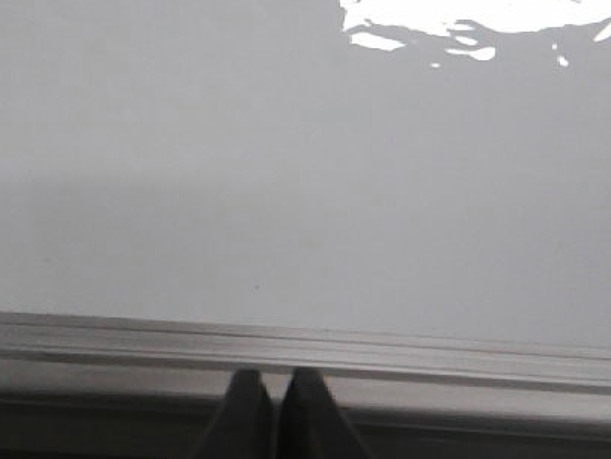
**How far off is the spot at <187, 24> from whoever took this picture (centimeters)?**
20 cm

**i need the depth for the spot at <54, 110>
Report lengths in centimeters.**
20 cm

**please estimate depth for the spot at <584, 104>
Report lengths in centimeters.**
20 cm

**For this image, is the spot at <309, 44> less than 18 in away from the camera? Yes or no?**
Yes

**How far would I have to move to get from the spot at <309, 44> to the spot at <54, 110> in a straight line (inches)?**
3 in

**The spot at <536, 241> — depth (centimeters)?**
19 cm

